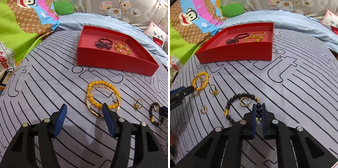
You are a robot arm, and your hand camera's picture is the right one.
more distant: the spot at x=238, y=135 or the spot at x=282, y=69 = spot at x=282, y=69
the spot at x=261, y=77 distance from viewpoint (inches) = 6
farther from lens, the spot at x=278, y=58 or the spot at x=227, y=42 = spot at x=227, y=42
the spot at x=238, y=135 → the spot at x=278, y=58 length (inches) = 7
